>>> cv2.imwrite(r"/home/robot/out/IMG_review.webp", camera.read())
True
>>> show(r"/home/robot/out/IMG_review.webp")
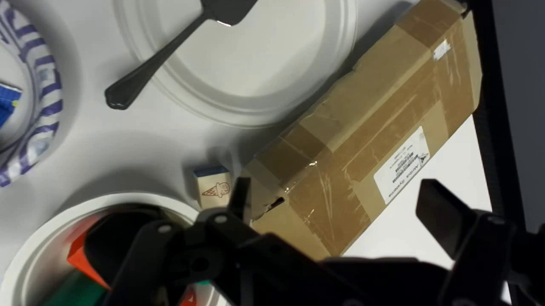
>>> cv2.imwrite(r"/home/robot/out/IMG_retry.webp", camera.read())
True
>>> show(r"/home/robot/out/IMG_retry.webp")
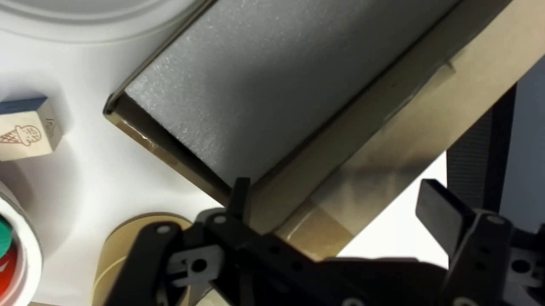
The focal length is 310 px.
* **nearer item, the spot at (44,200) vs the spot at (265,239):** the spot at (265,239)
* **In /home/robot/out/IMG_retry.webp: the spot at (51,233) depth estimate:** 259 mm
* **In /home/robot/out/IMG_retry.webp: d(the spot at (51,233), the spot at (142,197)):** 75 mm
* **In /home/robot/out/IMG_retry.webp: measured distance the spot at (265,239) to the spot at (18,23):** 199 mm
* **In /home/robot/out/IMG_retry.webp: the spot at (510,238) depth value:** 102 mm
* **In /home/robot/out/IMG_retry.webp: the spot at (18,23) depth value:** 183 mm
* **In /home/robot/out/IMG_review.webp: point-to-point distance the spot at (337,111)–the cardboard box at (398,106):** 63 mm
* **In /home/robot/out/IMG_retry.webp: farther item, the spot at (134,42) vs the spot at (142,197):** the spot at (142,197)
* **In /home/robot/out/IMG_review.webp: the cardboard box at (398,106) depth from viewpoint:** 290 mm
